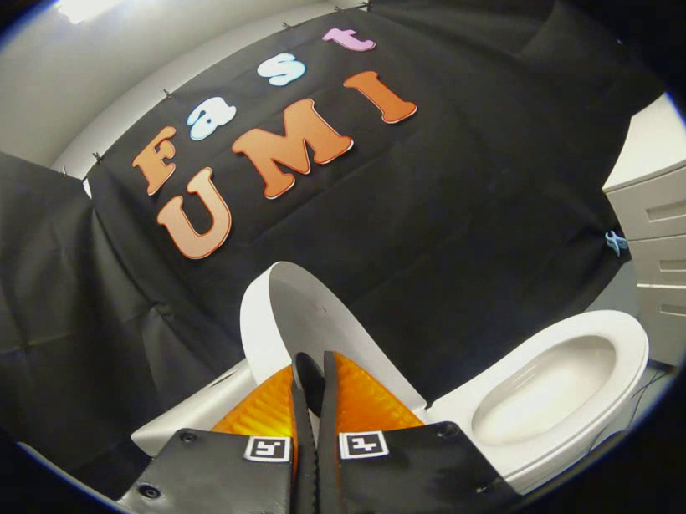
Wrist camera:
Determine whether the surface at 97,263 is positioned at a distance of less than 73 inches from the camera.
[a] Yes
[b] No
[a]
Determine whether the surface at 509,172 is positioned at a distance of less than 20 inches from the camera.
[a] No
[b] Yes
[a]
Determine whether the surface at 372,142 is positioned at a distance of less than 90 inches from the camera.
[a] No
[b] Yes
[b]
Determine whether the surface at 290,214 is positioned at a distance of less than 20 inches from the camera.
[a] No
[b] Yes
[a]
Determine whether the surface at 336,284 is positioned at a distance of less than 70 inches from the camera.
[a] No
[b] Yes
[b]
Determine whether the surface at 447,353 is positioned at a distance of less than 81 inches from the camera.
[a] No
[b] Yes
[b]
